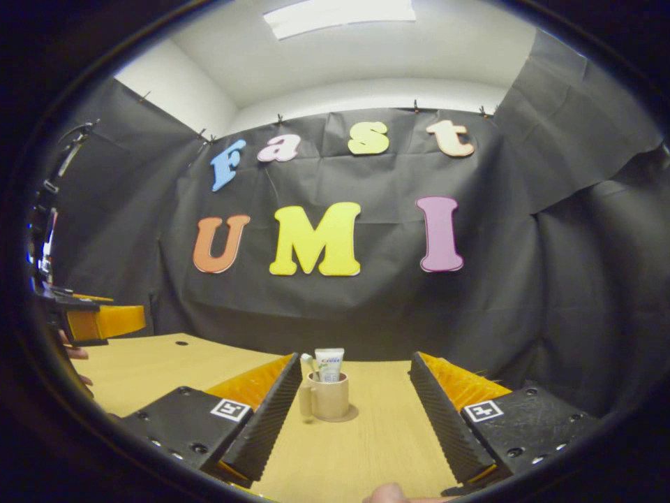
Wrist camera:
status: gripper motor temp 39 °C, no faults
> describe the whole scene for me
A gripper with two black ridged jaws and orange parts reaches over a light wood table towards a small mug with items standing in it. Behind the table hangs black fabric with colorful letters spelling "Fast UMI". Another orange and black gripper part is visible at the left edge, and there's a lit ceiling panel above.
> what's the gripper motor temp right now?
39 °C
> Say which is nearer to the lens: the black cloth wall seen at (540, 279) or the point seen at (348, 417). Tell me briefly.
Should be the point seen at (348, 417).
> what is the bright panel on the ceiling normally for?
Lighting the room
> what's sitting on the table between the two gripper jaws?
A mug holding a tube and a toothbrush
